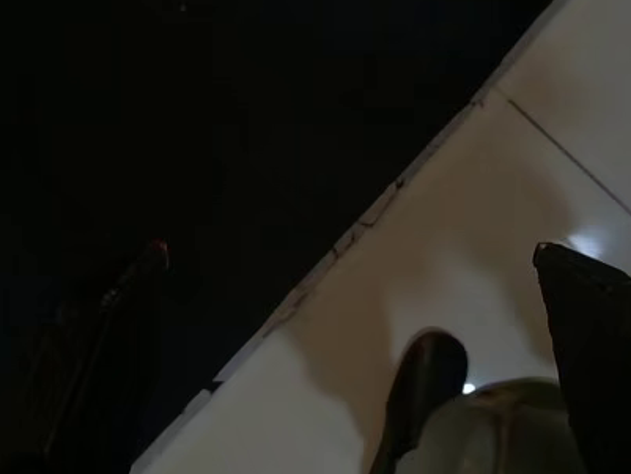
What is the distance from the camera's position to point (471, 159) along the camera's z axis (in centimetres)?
67.2

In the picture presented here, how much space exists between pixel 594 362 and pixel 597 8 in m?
0.711

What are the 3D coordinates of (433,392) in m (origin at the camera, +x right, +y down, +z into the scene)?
(0.118, 0.154, 0.632)

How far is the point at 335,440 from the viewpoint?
657 mm

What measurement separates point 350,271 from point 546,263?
21.71 inches

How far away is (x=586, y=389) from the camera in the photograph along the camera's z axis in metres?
0.092

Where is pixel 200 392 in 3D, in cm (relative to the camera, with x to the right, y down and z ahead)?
(-11.5, 15.6, 63.8)

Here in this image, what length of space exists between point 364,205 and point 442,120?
123mm

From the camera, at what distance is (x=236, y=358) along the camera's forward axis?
64.4cm

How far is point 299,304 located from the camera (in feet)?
2.156

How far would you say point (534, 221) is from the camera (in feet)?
2.219

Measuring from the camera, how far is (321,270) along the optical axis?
65.6 cm

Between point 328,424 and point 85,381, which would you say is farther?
point 328,424

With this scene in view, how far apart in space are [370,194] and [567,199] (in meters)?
0.220

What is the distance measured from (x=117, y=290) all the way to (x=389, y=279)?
1.924ft

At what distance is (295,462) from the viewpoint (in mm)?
654

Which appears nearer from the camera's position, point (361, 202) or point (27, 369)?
point (27, 369)

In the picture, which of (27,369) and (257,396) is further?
(257,396)

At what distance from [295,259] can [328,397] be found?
0.148 meters

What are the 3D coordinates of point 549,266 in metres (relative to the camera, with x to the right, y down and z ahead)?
(0.040, 0.005, 0.107)

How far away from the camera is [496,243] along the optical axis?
0.673 m
